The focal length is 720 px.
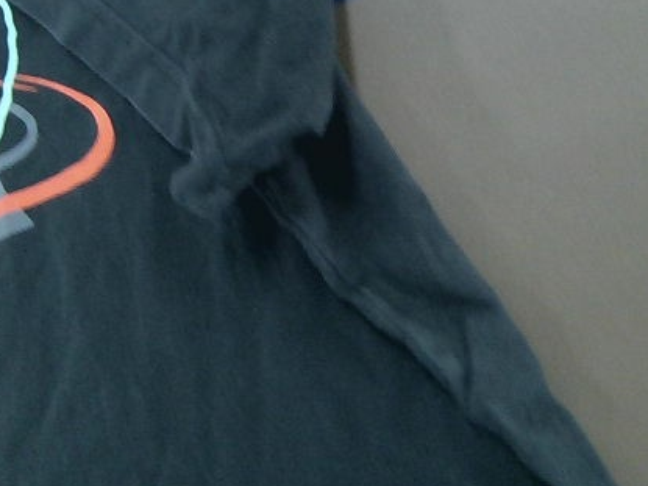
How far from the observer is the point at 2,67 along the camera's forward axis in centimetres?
30.7

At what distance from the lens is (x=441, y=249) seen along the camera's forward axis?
9.23 inches

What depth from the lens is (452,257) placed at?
23.3 cm

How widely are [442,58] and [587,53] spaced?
0.045m

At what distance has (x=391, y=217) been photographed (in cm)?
24.0

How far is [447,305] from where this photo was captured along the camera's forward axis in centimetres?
23.4

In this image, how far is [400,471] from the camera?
0.810ft

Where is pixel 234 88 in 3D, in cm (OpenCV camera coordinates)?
(-2.9, -5.1, 23.6)

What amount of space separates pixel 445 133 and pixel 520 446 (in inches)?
3.97

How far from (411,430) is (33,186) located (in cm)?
18.4

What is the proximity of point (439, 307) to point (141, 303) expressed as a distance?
0.390 feet

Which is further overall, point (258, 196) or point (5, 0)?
point (5, 0)

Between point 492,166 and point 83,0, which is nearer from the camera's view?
point 492,166

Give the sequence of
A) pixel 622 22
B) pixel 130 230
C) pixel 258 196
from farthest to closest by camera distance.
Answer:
pixel 130 230 > pixel 258 196 > pixel 622 22

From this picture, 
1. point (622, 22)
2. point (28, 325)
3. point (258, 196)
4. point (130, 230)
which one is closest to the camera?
point (622, 22)

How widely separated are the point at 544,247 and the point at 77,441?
20.0 centimetres

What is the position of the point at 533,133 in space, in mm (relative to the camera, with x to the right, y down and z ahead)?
(65, -34, 225)

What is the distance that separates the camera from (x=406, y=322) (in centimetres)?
23.9

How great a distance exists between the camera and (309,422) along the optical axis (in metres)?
0.258

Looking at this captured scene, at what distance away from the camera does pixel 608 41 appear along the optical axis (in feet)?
0.704

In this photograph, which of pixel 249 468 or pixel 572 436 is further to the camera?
pixel 249 468

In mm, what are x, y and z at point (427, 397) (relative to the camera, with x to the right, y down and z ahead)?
(34, 51, 242)

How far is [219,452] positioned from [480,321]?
0.364 feet
